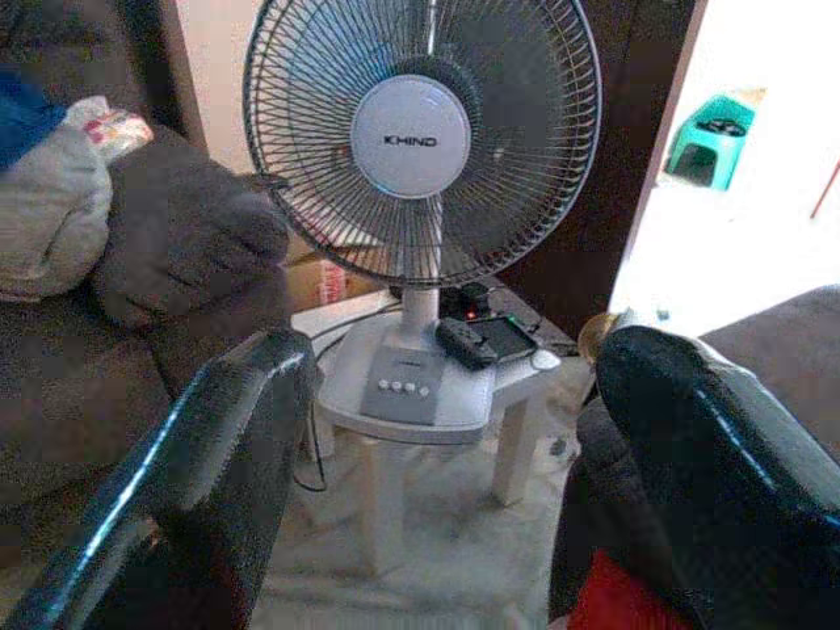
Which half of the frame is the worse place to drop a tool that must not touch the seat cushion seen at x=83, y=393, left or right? Left
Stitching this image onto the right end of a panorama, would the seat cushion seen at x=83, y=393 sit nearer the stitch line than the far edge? Yes
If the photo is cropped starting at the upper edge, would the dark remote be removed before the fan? No
